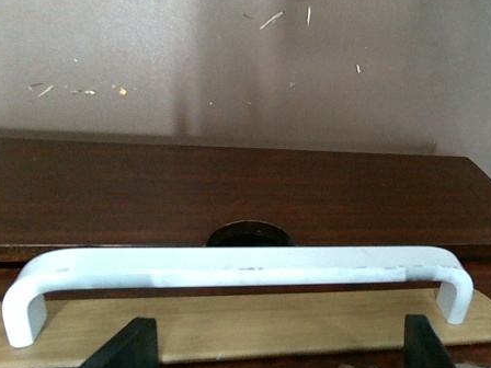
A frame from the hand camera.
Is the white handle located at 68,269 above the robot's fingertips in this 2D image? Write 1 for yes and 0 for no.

1

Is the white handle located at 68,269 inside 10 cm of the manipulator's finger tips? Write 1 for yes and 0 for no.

1

